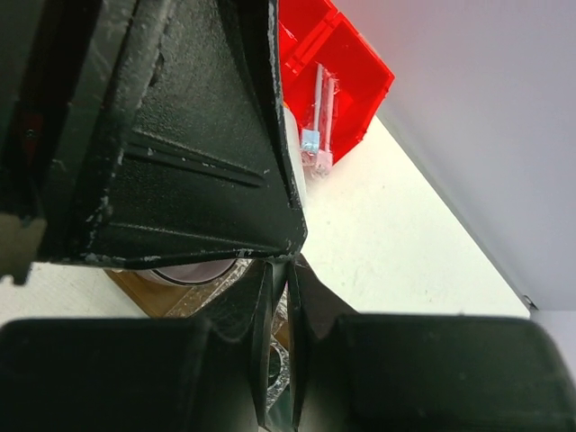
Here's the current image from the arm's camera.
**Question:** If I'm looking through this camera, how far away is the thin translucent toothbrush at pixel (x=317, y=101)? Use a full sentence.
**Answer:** Relative to the camera, the thin translucent toothbrush at pixel (x=317, y=101) sits at a depth of 47.3 centimetres.

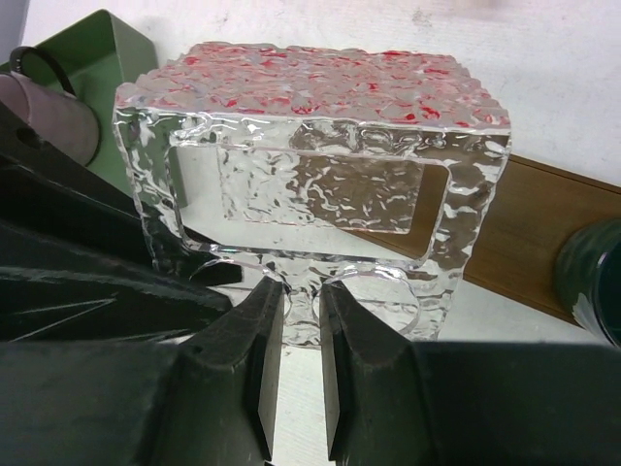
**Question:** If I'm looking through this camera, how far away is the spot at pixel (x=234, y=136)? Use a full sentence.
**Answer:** Relative to the camera, the spot at pixel (x=234, y=136) sits at a depth of 9.8 centimetres.

